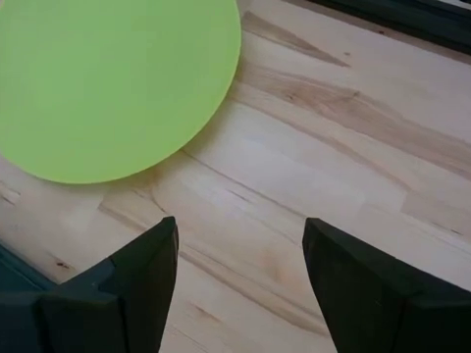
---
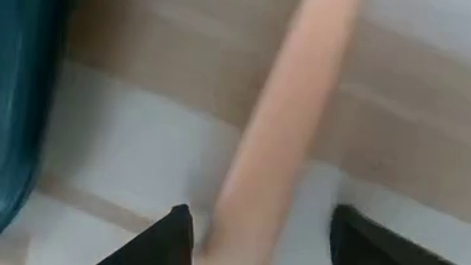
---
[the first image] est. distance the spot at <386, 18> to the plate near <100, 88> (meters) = 0.264
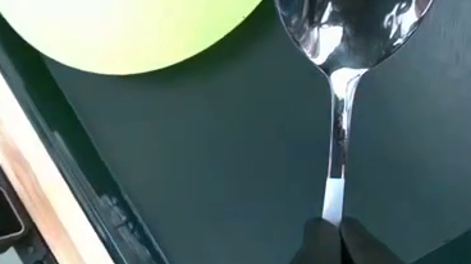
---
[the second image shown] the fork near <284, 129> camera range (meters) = 0.099
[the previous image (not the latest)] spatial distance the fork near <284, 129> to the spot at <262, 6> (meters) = 0.030
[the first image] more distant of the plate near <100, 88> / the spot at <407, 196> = plate near <100, 88>
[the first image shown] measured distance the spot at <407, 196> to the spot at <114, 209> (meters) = 0.236
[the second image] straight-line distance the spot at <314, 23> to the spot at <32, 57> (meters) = 0.065
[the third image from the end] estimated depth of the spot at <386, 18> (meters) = 0.281
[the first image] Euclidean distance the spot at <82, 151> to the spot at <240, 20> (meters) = 0.192
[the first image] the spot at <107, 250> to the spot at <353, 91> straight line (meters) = 0.247
